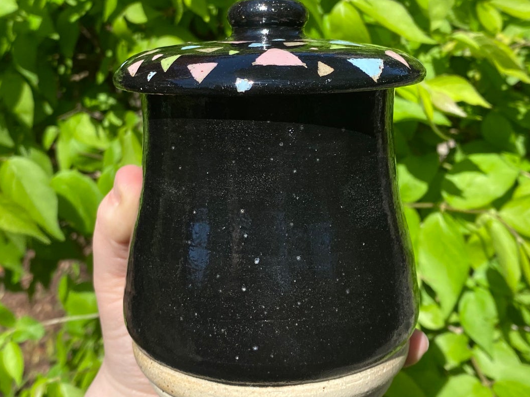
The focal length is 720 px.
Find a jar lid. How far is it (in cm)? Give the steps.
Location: (266, 61)
Endpoints: (119, 66), (418, 61)
Apparent size = √((418 − 119)² + (66 − 61)²) = 299 px
Actual size ≈ 11.0 cm
Distance = focal length × actual size ÷ apparent size = 720 × 11.0 ÷ 299 = 26.5 cm
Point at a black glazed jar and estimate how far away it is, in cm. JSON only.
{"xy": [270, 222], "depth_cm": 28.2}
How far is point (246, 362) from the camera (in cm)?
28.0
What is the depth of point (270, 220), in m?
0.282
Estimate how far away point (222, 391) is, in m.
0.285
